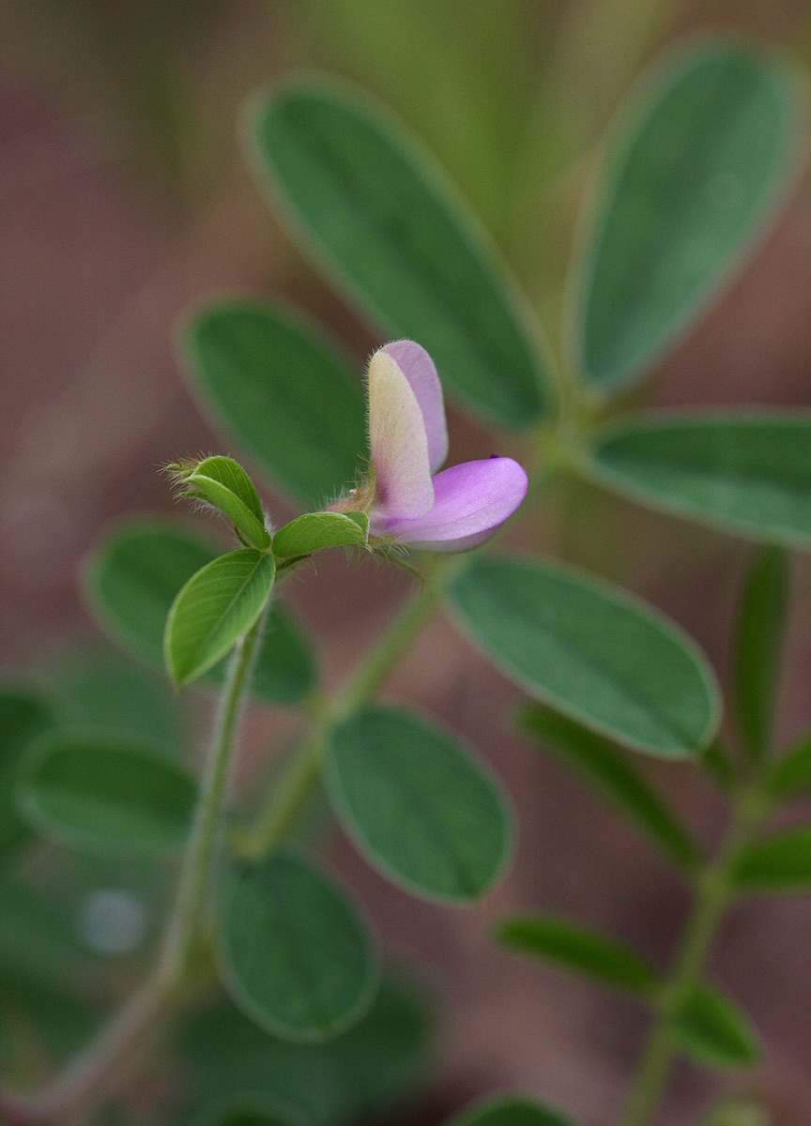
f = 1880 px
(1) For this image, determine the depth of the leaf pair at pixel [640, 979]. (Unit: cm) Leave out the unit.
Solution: 10.8
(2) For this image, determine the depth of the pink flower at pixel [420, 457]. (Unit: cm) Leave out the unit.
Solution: 8.1
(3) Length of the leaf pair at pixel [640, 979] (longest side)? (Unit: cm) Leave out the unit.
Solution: 1.6
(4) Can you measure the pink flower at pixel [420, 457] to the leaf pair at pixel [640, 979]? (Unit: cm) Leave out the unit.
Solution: 4.2
